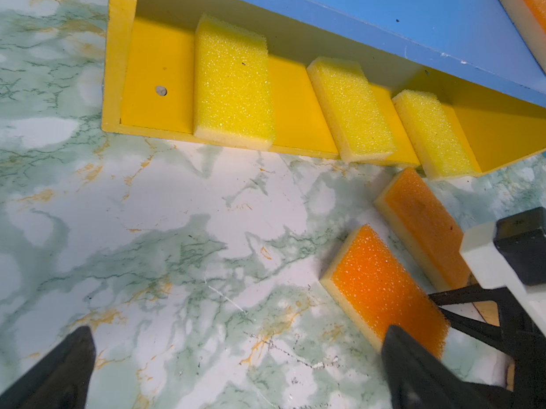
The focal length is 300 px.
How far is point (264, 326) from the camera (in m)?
0.22
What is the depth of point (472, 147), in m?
0.45
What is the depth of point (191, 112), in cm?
25.7
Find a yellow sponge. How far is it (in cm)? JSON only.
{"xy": [234, 107], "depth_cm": 25.3}
